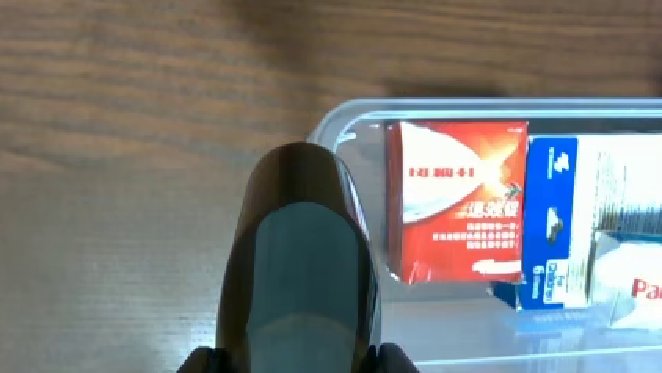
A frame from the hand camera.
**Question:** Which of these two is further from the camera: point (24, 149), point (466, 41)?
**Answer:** point (466, 41)

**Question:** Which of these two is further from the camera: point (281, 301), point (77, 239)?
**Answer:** point (77, 239)

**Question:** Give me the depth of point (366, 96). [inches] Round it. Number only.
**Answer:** 12

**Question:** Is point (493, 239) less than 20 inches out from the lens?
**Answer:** yes

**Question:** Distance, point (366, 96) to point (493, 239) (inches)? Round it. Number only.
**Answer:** 4

